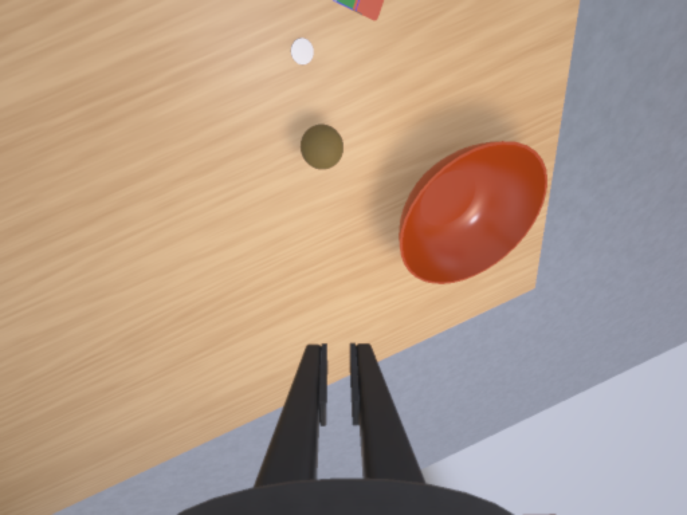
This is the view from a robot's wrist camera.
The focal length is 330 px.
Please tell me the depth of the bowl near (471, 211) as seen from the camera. About 43.2 centimetres from the camera.
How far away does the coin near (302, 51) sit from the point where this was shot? It's 27.0 centimetres away.
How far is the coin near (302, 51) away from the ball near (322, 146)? It's about 7.5 centimetres.
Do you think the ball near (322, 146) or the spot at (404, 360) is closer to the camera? That's the ball near (322, 146).
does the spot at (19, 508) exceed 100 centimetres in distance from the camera No
